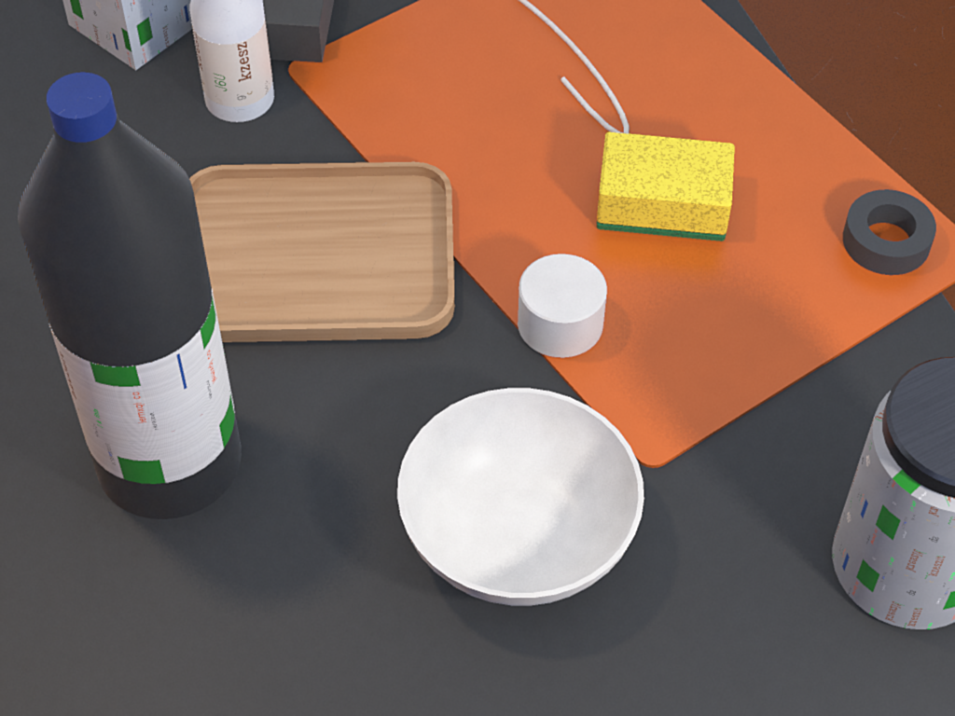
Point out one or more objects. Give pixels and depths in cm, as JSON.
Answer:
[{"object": "bowl", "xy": [520, 495], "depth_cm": 106.2}, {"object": "bottle", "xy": [131, 307], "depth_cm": 89.2}]

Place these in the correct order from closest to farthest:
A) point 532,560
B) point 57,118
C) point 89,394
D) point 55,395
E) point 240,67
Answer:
point 57,118
point 89,394
point 532,560
point 55,395
point 240,67

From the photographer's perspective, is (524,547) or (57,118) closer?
(57,118)

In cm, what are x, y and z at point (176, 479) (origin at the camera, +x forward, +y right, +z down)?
(102.4, -17.3, 7.0)

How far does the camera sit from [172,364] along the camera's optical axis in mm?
942

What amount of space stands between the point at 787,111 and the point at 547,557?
40.1cm

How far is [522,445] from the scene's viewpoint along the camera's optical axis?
1069 millimetres

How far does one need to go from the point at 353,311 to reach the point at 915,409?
0.381 m

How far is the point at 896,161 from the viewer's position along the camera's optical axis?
2387 millimetres

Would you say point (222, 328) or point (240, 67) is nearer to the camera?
point (222, 328)

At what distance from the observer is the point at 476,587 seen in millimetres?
975

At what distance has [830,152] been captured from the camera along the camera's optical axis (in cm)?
122.7

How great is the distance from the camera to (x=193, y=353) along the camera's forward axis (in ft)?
3.117

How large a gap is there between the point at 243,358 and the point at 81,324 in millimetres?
227

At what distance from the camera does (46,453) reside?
1082mm

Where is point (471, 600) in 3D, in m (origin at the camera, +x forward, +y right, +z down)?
(1.025, -0.003, 0.140)

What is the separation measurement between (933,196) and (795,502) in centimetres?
138.4

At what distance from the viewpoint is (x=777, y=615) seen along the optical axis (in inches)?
40.16
